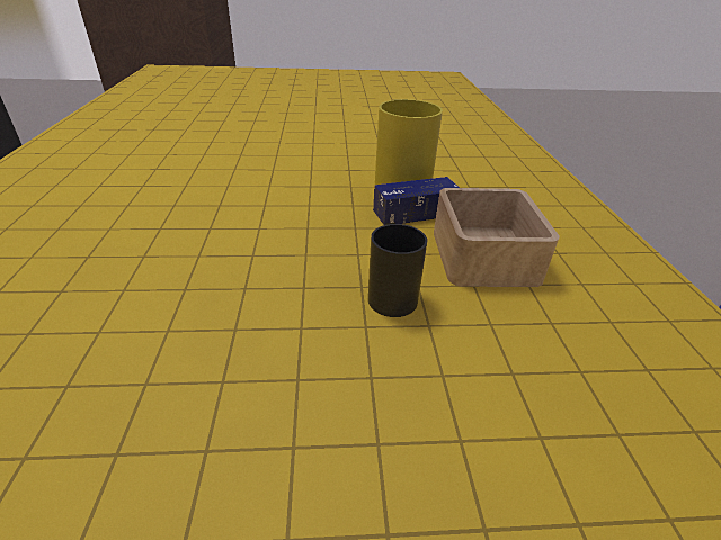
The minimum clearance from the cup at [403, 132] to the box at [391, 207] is 1.1 centimetres.
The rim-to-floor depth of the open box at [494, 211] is 3.5 centimetres.
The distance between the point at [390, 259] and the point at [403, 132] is 17.0 centimetres.
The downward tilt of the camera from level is 36°.
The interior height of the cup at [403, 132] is 7.2 centimetres.
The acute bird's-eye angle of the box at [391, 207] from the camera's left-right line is 19°.
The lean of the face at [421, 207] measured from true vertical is 0°.
